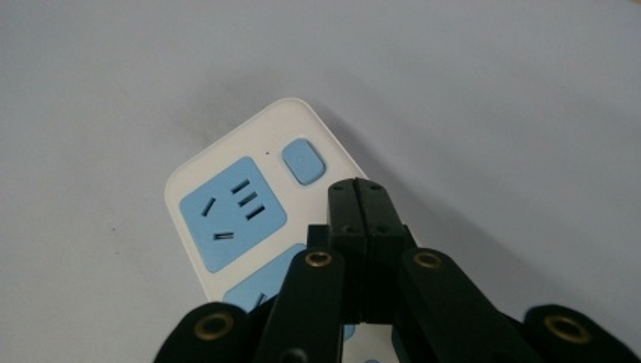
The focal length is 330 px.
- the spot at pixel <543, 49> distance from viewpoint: 15.1 cm
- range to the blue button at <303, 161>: 12.3 cm
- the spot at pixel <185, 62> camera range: 19.7 cm
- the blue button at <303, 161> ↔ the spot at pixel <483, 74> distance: 9.7 cm
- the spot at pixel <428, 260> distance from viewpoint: 7.0 cm
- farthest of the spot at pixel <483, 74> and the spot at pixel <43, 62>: the spot at pixel <43, 62>
